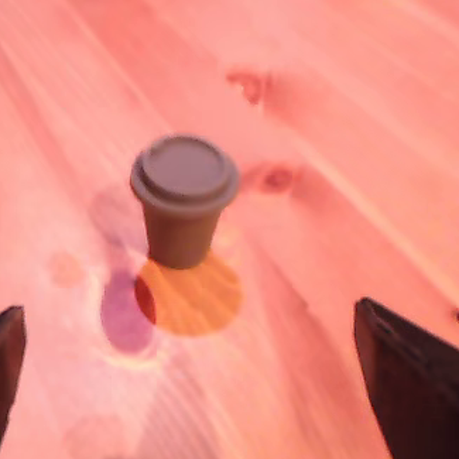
Ignore everything else; how wide is the small grey-brown tapered coffee capsule (cm)? Answer in a sentence. My estimate is 3.2 cm.
How far from the camera would you say the small grey-brown tapered coffee capsule is (cm)? Tell me briefly. Somewhere near 19.9 cm.
